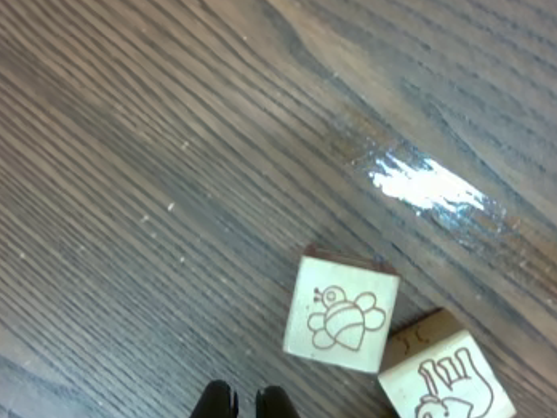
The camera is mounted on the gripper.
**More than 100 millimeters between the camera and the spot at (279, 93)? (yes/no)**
Yes.

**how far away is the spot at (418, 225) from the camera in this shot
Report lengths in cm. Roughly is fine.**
Approximately 18 centimeters.

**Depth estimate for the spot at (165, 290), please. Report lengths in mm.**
Approximately 191 millimeters.

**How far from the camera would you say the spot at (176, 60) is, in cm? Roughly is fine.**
Approximately 19 centimeters.

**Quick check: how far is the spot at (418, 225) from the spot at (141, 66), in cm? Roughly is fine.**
Approximately 11 centimeters.

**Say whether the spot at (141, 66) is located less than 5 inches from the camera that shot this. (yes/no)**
No.

